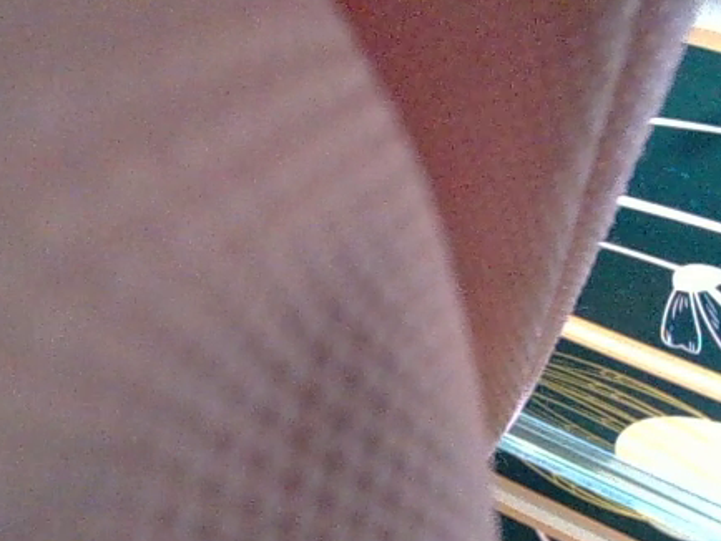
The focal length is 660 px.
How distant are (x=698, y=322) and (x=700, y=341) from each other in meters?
0.027

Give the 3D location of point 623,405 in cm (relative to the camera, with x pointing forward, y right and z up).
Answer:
(71.7, 29.1, -15.0)

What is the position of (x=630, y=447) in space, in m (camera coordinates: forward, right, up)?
(0.778, 0.325, -0.213)

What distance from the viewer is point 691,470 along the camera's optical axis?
75.2 centimetres

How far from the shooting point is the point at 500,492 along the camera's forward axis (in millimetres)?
829

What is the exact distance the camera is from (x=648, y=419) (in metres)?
0.713

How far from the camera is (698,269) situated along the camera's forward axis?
1.675 ft

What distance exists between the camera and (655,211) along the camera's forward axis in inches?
19.18

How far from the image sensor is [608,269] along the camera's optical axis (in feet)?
1.843

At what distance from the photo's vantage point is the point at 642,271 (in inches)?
21.38

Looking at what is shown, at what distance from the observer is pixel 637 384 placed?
671 mm

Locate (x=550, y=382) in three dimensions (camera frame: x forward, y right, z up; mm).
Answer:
(753, 220, -130)

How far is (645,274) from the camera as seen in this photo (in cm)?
54.3

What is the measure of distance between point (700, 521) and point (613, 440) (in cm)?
14.5
